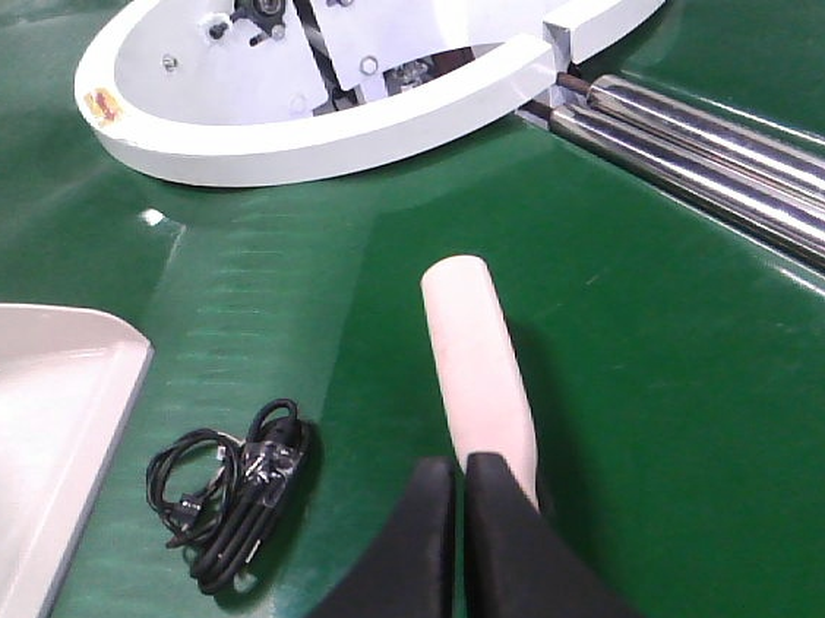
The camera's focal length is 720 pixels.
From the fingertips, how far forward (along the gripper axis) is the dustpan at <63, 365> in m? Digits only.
0.331
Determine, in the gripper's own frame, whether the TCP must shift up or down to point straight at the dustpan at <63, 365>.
down
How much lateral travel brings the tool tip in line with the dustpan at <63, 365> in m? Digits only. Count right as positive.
-0.250
